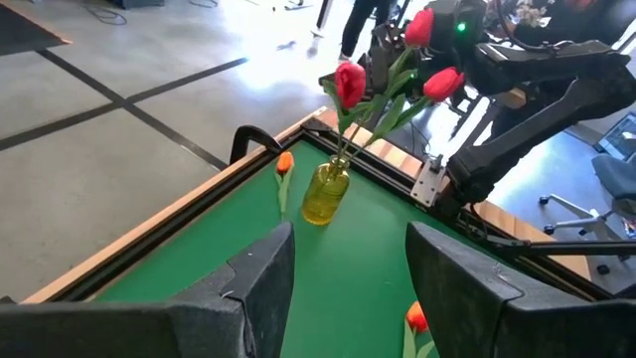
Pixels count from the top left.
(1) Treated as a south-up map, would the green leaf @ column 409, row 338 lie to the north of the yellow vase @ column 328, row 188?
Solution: yes
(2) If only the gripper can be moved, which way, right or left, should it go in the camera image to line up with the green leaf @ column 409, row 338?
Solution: right
